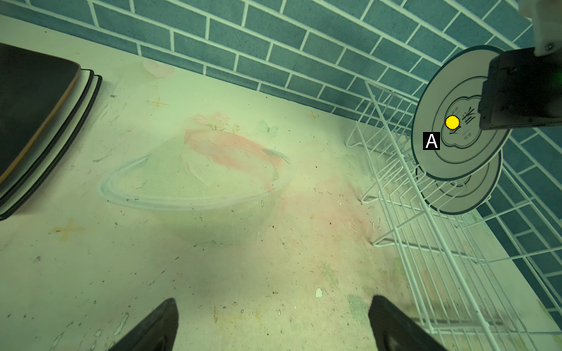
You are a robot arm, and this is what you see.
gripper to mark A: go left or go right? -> The answer is right.
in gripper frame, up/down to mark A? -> Go 43 mm up.
